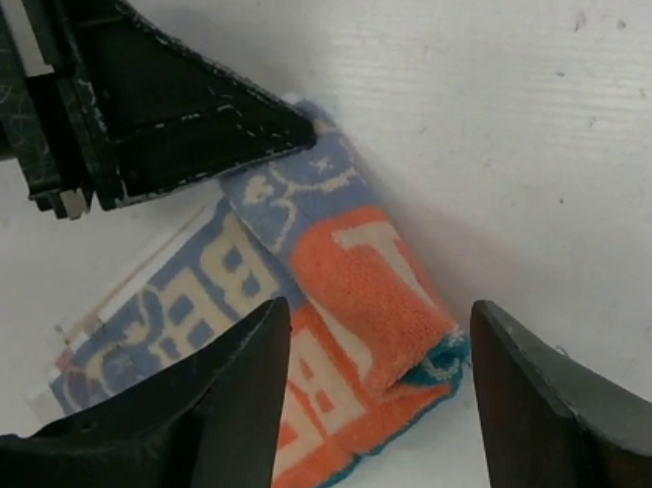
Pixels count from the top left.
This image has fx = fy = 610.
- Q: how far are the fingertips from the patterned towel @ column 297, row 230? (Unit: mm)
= 84
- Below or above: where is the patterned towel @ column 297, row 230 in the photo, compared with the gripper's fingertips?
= above
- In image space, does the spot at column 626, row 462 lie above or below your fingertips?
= below
